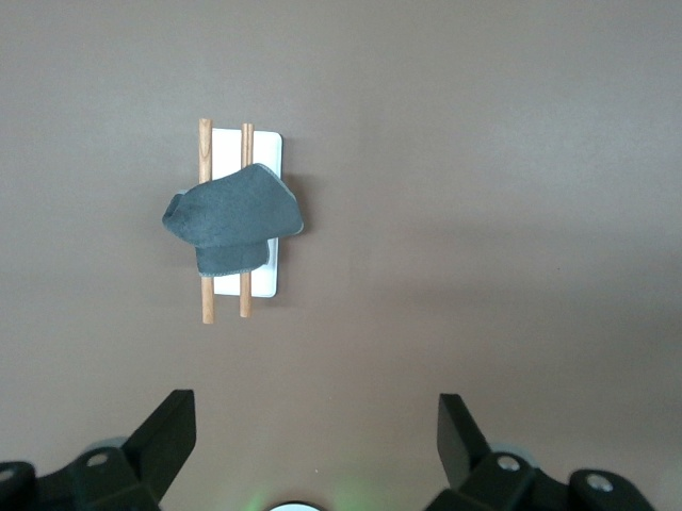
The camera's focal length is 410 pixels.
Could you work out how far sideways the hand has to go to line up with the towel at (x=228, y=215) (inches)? left by 4.8 in
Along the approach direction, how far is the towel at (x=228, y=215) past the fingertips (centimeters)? ~31.3 cm
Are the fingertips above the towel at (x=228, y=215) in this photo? no
